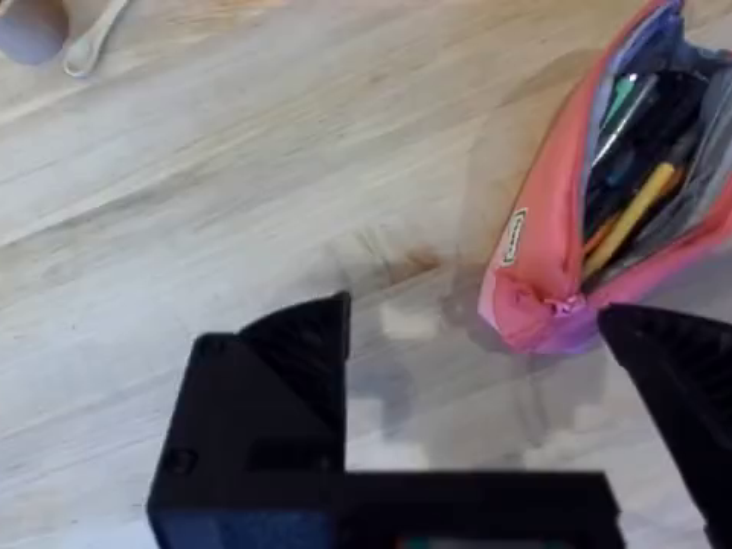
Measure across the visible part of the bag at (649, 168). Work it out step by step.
Real span ≈ 20.8 cm
Opposite edges: (561, 351), (707, 51)
Span in the image = √((707 - 561)² + (351 - 51)²) = 334 px
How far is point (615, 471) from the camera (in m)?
0.373
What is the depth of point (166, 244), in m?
0.415
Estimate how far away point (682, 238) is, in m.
0.308
